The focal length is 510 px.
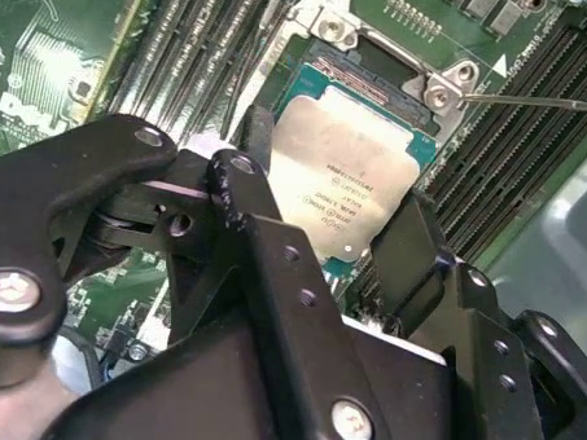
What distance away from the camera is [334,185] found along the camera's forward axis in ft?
0.475

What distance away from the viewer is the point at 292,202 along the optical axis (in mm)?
147

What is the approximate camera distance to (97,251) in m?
0.098

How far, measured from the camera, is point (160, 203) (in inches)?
4.06

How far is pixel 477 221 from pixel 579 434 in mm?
126

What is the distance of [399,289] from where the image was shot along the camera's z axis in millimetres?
133

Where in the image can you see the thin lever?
(560, 102)

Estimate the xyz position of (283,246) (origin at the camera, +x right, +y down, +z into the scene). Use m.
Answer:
(-0.002, 0.004, 0.087)

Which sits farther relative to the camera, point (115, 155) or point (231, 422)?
point (115, 155)

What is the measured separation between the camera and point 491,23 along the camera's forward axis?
17.1 cm

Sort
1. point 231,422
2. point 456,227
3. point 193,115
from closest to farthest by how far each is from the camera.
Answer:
point 231,422, point 193,115, point 456,227

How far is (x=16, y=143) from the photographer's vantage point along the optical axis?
19.7 centimetres

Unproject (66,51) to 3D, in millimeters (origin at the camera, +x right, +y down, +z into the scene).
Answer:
(-81, -61, 181)

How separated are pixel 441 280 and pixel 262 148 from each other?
53 mm

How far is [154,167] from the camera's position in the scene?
99 mm

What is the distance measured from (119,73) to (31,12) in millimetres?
35

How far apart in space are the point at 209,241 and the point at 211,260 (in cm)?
1.1

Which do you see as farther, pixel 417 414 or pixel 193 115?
pixel 193 115
